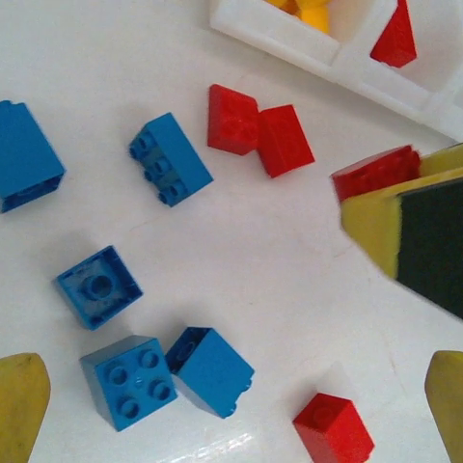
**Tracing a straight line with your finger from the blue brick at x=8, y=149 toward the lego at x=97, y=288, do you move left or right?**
right

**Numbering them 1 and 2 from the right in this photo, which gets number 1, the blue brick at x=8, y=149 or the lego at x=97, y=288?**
the lego

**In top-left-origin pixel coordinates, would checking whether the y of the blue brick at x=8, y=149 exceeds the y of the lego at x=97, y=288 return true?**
no

